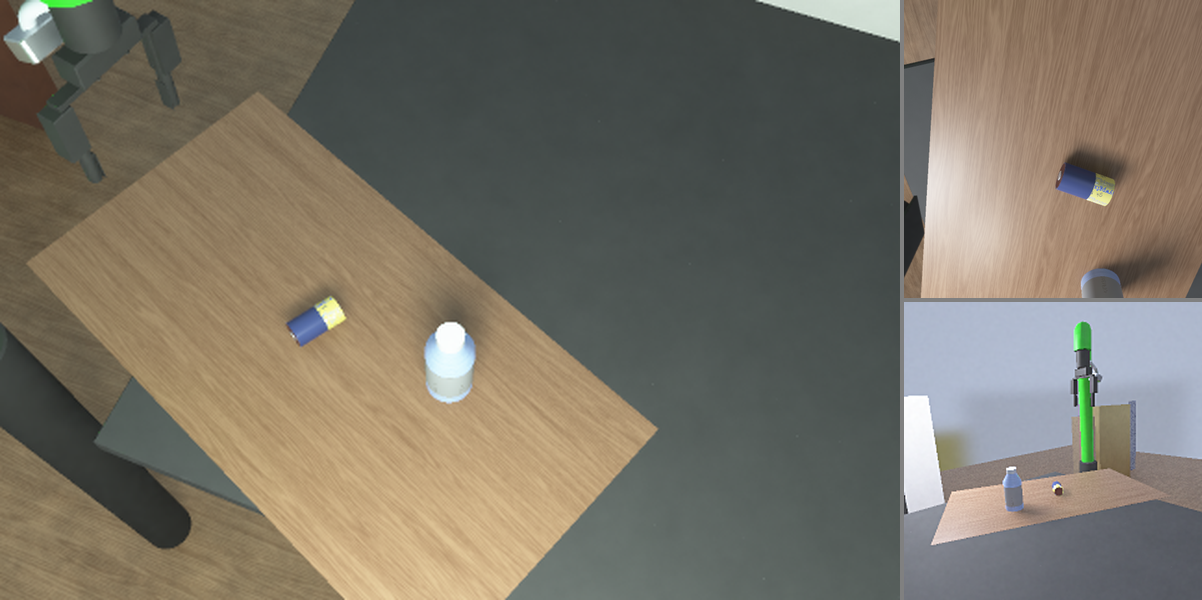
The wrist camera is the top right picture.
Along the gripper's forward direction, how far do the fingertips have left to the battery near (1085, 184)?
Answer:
roughly 256 millimetres
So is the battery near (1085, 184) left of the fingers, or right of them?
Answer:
right
